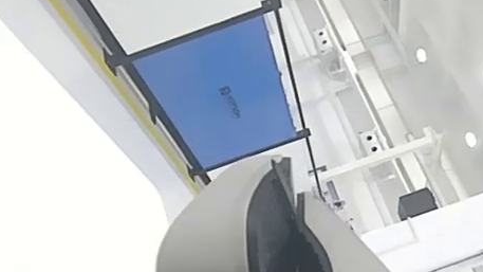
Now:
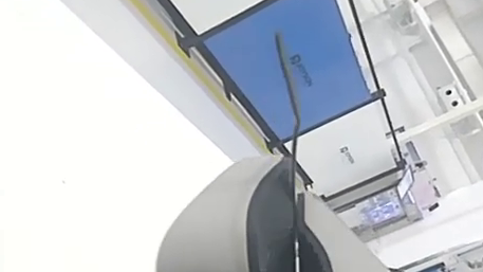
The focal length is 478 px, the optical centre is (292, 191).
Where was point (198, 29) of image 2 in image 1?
[127, 48]
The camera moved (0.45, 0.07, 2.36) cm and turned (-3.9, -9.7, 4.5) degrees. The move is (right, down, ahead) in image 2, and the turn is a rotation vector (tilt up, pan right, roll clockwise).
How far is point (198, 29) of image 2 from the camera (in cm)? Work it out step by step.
In image 1: (127, 48)
Lens distortion: small
Corrected for the turn = (127, 48) rotated by (3.9, 9.7, -4.5) degrees = (199, 29)
Shift in x = 199 - 198 = 1 px, too small to triangulate
Depth by eye ≈ 266.3 cm
